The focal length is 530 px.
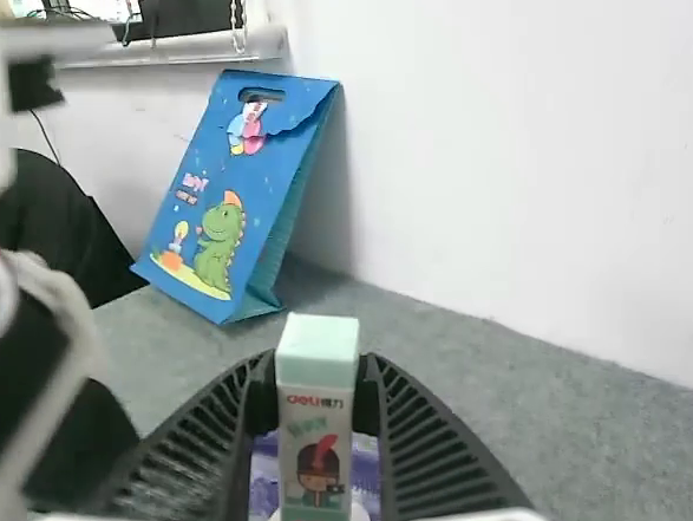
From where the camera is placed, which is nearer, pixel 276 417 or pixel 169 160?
pixel 276 417

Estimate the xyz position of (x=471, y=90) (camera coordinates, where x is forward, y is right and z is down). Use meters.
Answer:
(0.429, 0.101, -0.137)

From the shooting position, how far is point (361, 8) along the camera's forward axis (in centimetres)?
47.5

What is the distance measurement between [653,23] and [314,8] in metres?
0.299

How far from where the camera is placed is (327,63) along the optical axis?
52.1cm

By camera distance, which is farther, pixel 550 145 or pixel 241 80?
pixel 241 80

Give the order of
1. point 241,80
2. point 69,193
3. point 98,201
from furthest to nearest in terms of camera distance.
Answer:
point 98,201 > point 69,193 > point 241,80

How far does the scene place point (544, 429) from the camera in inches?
14.50

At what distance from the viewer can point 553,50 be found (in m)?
0.377

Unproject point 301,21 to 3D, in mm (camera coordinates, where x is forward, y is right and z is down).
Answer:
(526, -44, -234)

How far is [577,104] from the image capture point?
0.378 metres

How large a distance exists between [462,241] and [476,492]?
1.360 feet

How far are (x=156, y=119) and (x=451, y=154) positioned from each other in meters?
0.506

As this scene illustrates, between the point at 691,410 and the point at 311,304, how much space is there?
1.101 ft

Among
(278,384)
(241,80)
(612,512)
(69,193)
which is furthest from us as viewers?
(69,193)

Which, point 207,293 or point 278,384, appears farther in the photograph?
point 207,293

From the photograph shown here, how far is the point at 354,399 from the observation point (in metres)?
0.118

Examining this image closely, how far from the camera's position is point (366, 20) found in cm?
47.5

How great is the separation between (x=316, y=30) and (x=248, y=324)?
293 millimetres

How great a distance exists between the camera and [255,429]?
10.6 centimetres

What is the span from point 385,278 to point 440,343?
0.118 metres

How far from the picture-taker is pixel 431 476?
8.5 centimetres

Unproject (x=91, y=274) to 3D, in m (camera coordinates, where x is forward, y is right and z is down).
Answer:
(0.748, -0.355, 0.020)
